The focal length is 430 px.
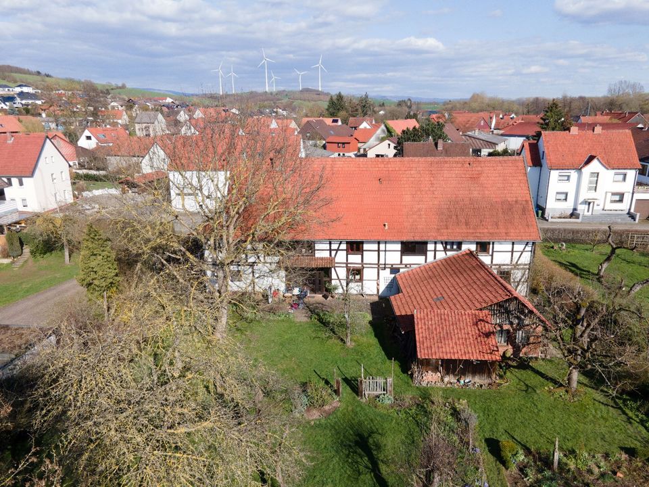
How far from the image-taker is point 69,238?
27.8 m

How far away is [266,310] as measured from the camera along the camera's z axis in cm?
2175

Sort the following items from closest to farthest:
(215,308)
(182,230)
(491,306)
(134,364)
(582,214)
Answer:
(134,364)
(215,308)
(491,306)
(182,230)
(582,214)

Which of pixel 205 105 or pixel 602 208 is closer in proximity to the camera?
pixel 205 105

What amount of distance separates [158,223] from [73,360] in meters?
9.51

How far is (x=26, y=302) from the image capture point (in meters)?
23.3

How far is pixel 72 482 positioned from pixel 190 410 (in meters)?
2.71

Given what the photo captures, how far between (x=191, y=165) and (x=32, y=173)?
78.0 feet

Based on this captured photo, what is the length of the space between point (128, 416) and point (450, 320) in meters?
12.4

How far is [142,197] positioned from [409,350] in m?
15.0

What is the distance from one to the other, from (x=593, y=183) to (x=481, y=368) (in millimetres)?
27289

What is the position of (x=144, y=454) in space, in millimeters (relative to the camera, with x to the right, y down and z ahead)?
(-3235, 3794, 7715)

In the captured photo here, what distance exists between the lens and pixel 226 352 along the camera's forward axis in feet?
35.8

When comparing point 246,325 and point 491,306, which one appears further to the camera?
point 246,325

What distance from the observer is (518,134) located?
67938mm

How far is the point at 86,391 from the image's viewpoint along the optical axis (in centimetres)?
880

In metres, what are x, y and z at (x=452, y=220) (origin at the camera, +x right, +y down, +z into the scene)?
(6.61, -1.17, 22.17)

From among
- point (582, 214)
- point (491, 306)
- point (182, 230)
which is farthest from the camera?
point (582, 214)

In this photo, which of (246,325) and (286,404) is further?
(246,325)

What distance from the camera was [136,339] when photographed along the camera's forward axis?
35.3 feet

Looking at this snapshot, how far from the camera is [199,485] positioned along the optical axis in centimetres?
806

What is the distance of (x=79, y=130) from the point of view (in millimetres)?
75125

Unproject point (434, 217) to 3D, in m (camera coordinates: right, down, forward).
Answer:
(5.72, -1.36, 22.38)
